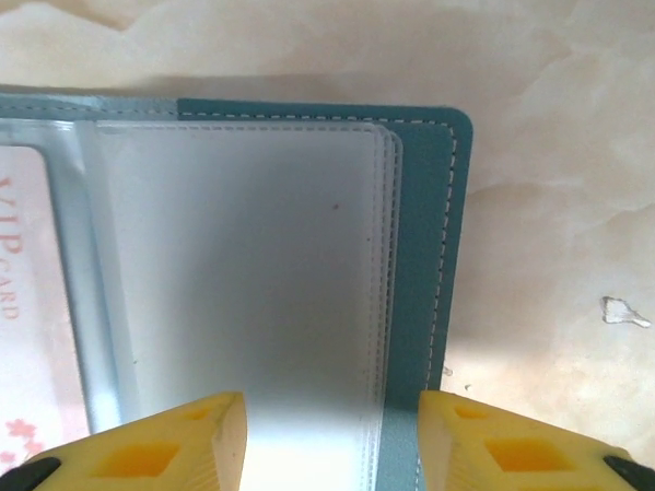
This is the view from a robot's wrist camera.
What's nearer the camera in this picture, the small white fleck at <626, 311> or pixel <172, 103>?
pixel <172, 103>
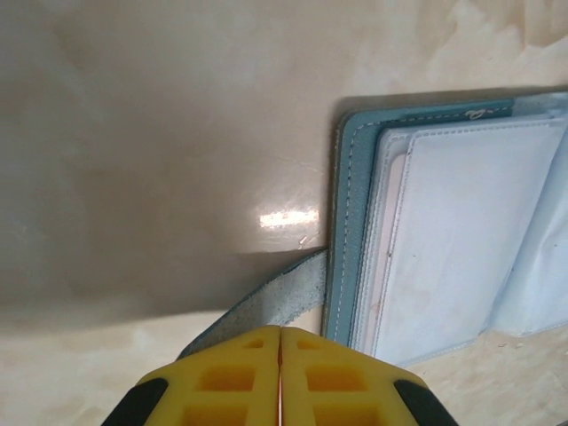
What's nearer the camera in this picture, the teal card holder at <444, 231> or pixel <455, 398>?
teal card holder at <444, 231>
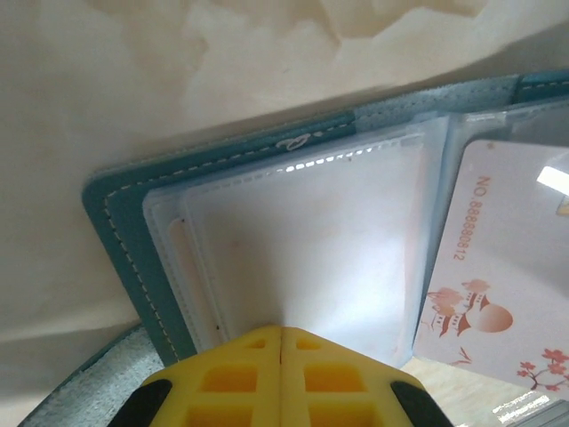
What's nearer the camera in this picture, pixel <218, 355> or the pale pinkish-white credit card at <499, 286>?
pixel <218, 355>
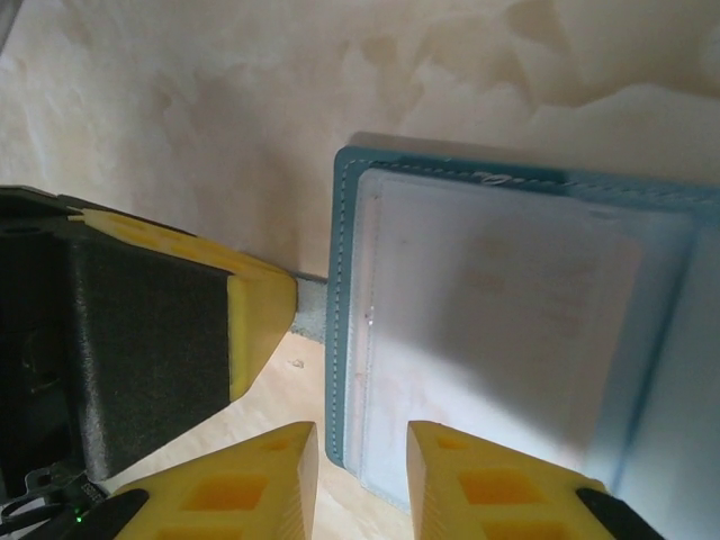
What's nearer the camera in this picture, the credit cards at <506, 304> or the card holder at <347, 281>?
credit cards
